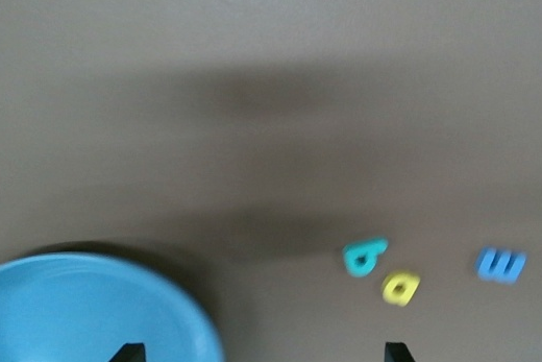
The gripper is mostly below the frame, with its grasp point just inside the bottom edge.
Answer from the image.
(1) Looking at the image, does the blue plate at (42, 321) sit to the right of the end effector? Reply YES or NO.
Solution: NO.
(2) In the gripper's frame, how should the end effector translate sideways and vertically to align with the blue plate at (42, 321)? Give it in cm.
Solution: 17.9 left; 4.3 down
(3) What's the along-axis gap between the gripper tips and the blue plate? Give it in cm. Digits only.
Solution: 13.5
